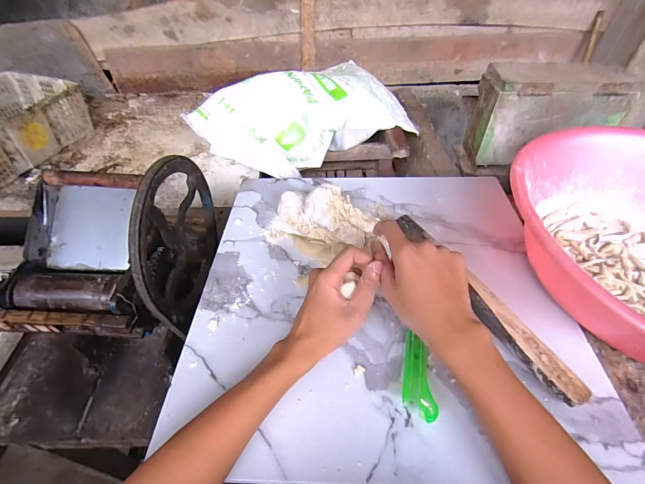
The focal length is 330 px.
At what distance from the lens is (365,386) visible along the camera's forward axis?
0.372m

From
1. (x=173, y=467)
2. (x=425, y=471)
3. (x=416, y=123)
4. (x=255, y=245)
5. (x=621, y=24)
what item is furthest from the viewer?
(x=621, y=24)

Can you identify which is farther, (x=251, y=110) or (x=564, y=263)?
(x=251, y=110)

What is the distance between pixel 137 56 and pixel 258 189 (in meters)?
1.196

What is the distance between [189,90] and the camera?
145.6 centimetres

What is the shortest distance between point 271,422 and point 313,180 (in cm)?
43.0

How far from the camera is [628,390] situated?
37.8 centimetres

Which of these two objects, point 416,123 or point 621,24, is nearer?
point 416,123

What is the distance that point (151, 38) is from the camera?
53.05 inches

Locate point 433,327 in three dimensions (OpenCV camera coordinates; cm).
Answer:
(10.6, 8.1, 31.7)

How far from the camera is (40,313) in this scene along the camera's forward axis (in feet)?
1.464

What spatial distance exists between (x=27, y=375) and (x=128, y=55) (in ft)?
4.251

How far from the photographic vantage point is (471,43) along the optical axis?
1466 millimetres

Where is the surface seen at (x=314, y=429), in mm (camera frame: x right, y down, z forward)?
(-8, 194, 346)

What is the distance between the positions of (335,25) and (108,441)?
1.535 m

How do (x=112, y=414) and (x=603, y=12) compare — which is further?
(x=603, y=12)

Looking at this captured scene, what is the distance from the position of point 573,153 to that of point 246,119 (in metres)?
0.851

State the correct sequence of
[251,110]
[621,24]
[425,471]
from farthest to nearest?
[621,24]
[251,110]
[425,471]

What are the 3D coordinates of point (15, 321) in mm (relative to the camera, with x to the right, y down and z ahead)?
(-408, 105, 443)

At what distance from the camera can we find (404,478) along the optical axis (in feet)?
1.033

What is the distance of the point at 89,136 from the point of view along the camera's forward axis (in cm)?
119.7

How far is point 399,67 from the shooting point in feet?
4.987

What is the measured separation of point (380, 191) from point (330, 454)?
43.4cm
